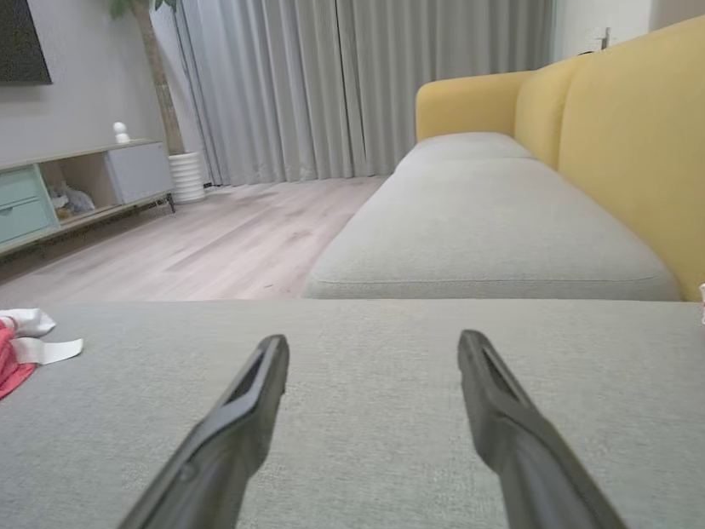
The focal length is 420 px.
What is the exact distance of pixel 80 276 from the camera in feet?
6.514

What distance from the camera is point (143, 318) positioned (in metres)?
0.489

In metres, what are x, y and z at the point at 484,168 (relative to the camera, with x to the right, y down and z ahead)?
(0.401, -0.290, 1.310)

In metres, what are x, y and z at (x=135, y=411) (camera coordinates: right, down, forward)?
(-0.162, 0.110, 0.307)

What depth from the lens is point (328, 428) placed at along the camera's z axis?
26.2 cm

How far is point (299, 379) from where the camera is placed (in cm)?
31.7

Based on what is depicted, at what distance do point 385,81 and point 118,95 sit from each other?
2.010 m

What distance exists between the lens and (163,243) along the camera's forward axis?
94.65 inches

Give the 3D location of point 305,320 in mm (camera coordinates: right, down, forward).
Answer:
(-48, 57, 424)

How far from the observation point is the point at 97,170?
104.54 inches

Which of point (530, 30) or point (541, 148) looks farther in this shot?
point (530, 30)

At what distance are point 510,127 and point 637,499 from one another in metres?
2.763

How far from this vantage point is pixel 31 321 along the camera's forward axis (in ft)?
1.526

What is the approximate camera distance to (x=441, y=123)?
9.211ft

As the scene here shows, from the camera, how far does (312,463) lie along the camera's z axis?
0.776ft

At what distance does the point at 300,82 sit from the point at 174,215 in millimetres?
1608

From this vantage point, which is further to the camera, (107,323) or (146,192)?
(146,192)

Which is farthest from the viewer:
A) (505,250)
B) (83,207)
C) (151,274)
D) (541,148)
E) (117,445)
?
(83,207)

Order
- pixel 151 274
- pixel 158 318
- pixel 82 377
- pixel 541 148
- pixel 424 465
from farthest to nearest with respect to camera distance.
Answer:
pixel 151 274 → pixel 541 148 → pixel 158 318 → pixel 82 377 → pixel 424 465

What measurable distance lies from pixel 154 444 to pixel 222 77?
414.7cm

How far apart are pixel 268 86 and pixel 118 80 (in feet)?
3.840

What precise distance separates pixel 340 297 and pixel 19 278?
2.136m

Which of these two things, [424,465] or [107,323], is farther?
[107,323]
